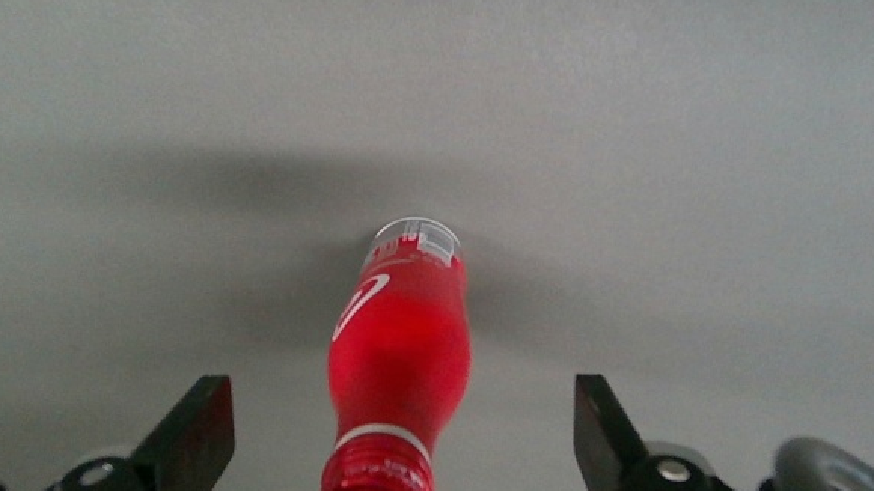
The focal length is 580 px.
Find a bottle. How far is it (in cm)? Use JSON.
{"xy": [398, 383], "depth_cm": 16.6}
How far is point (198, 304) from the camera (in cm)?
30.2
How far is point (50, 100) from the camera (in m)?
0.280
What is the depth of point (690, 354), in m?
0.309
